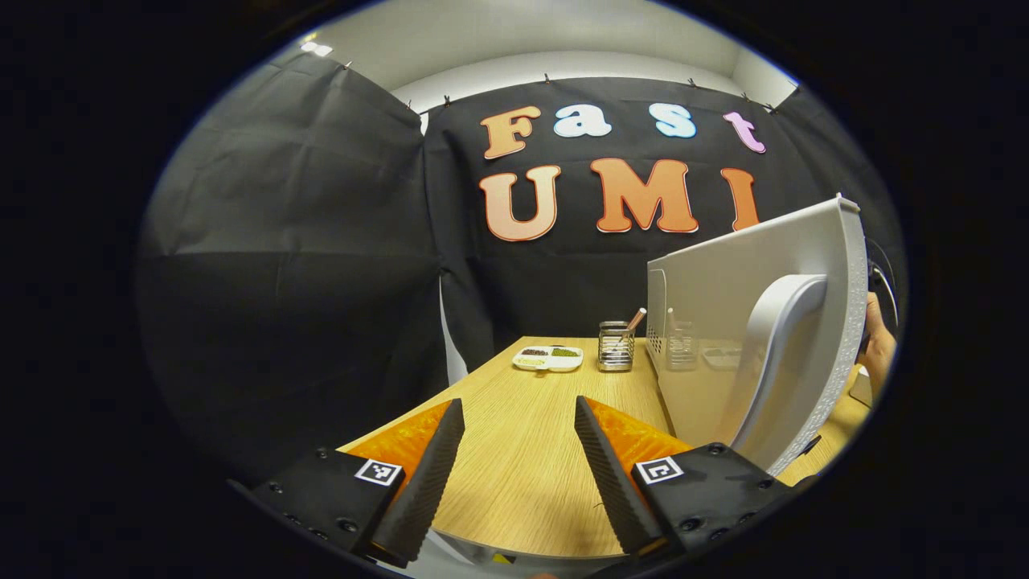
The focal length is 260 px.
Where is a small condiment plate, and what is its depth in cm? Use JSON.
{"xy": [526, 360], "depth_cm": 57.7}
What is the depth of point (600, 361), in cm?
52.7
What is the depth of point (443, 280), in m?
1.033
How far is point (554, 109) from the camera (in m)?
0.831
